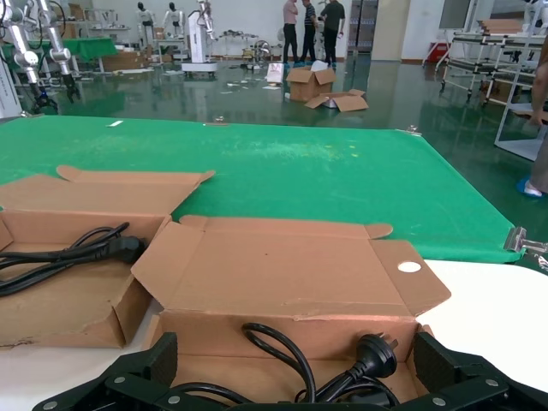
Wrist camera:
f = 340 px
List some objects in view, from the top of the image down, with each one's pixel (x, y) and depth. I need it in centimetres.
open brown cardboard box: [158, 32], 640.8 cm
green tablecloth: [89, 49], 552.9 cm
red box: [440, 50], 619.2 cm
open brown cardboard box: [306, 84], 379.2 cm
open brown cardboard box: [352, 100], 361.4 cm
green tablecloth: [365, 176], 65.7 cm
metal binder clip: [516, 241], 44.4 cm
black power cable: [102, 243], 41.8 cm
open brown cardboard box: [324, 286], 34.9 cm
open brown cardboard box: [101, 304], 37.5 cm
black power cable: [376, 359], 27.9 cm
black power cable: [300, 365], 27.3 cm
black power cable: [225, 393], 26.5 cm

